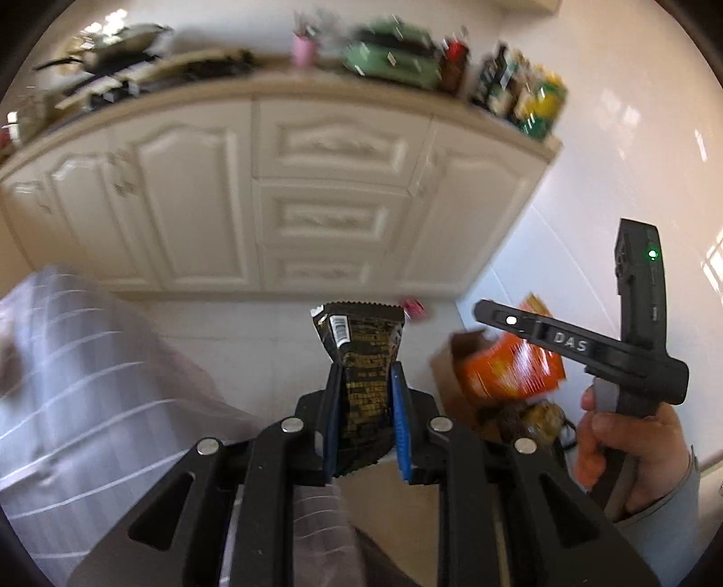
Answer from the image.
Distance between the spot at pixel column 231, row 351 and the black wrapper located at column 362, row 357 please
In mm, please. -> roughly 905 millimetres
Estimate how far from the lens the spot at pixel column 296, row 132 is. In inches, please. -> I'd estimate 21.0 inches.
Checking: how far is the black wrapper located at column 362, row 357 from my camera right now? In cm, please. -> About 12.1 centimetres from the camera.
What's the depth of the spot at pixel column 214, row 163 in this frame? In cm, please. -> 54.9 centimetres, roughly.
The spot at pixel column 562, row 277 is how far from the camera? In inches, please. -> 25.5 inches, roughly.
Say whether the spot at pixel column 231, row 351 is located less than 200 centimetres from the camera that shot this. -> yes
